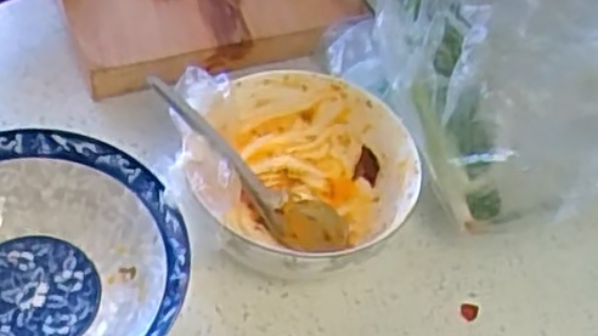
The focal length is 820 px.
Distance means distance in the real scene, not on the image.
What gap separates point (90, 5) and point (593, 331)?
0.45 meters

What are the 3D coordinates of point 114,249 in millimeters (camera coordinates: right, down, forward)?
(-121, 53, 529)

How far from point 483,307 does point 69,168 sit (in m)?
0.29

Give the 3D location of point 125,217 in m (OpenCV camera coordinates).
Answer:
(-0.114, 0.033, 0.532)

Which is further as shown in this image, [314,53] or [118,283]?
[314,53]

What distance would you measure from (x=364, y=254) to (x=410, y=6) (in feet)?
0.75

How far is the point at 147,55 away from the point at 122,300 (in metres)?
0.22

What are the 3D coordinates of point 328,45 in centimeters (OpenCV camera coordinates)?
(2.4, -10.0, 67.1)

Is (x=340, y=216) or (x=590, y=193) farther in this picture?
(x=340, y=216)

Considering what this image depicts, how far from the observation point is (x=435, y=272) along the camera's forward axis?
0.58 metres

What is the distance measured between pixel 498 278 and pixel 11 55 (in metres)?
0.42

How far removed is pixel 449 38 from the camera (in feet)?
1.93

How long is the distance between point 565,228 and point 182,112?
298 millimetres

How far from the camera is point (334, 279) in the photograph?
565 mm

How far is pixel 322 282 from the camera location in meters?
0.56

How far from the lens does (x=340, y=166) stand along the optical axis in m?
0.61

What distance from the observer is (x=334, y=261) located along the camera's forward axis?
1.625 ft

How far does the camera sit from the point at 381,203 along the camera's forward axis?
1.896 feet

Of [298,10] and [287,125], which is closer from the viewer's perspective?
[287,125]

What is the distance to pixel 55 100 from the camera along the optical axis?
2.059 ft

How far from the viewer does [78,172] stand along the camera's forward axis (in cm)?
53.9

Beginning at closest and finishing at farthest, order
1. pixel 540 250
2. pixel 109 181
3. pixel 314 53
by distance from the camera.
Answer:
pixel 109 181 → pixel 540 250 → pixel 314 53

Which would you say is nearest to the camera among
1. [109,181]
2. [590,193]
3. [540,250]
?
[590,193]
